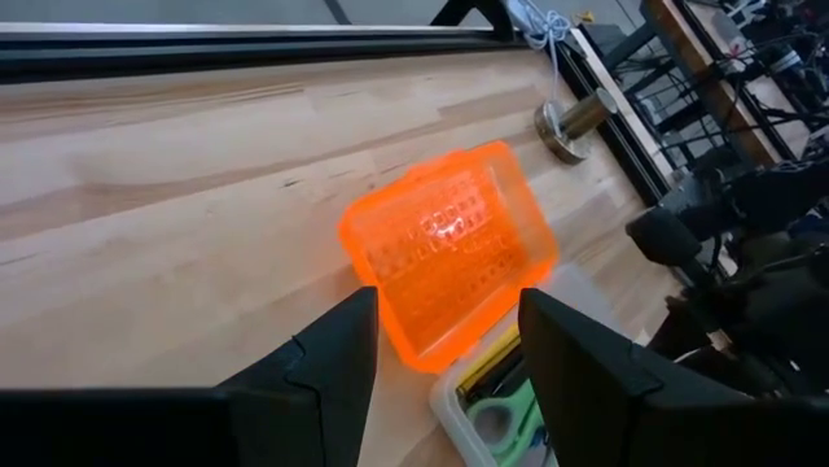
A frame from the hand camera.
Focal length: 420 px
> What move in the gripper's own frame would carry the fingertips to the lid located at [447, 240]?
right 16 mm, then down 77 mm, then forward 258 mm
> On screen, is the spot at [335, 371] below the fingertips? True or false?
true
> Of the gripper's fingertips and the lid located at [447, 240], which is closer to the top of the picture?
the lid located at [447, 240]
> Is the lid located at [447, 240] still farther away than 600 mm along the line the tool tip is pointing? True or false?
false
